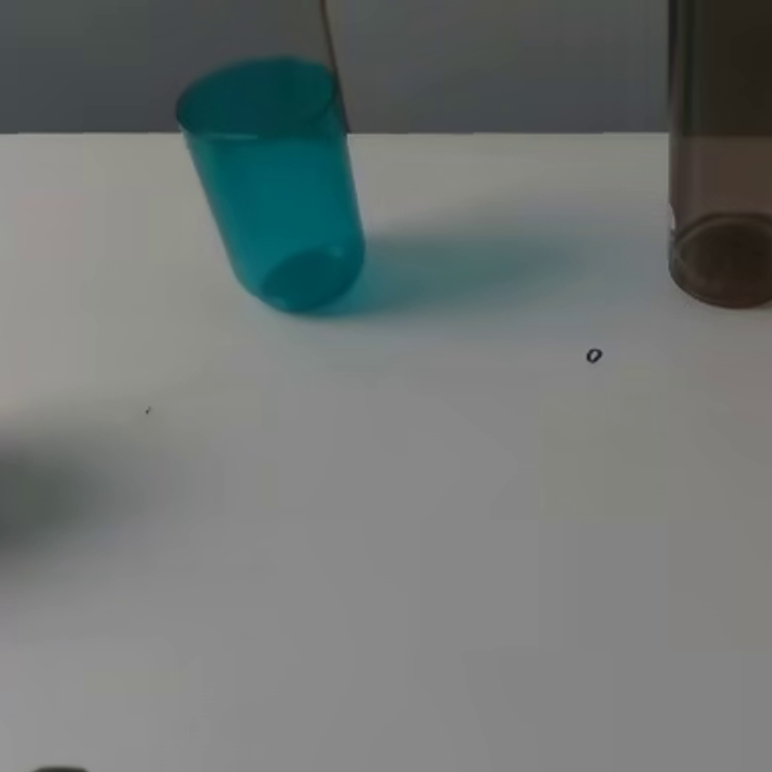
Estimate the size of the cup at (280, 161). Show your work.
True span ~ 10.5 cm
Edges: (245, 64), (330, 299)
Apparent span = sqrt((330 - 245)**2 + (299 - 64)**2) = 250 px
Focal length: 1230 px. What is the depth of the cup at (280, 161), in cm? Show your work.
Distance from the camera = focal length * true span / apparent span = 1230 * 10.5 / 250 = 51.7 cm
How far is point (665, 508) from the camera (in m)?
0.473
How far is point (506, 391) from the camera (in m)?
0.530
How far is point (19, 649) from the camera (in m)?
0.451
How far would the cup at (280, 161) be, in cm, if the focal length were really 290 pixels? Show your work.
Distance from the camera = focal length * true span / apparent span = 290 * 10.5 / 250 = 12.2 cm
